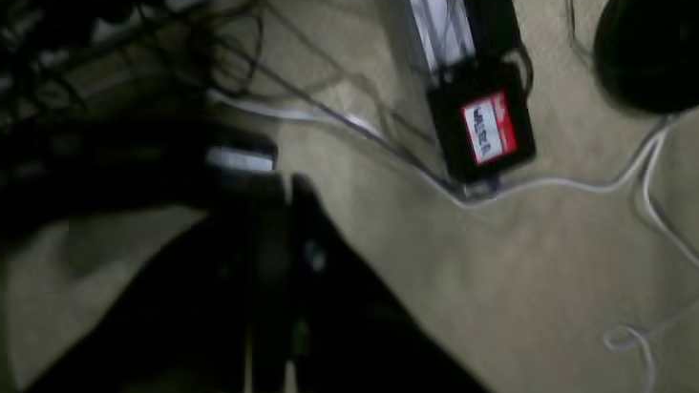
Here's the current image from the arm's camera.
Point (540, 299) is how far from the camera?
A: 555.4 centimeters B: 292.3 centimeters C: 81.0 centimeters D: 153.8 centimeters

C

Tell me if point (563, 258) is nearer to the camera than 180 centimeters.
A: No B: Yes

B

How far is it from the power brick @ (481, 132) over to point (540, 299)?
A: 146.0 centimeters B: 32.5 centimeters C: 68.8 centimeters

B

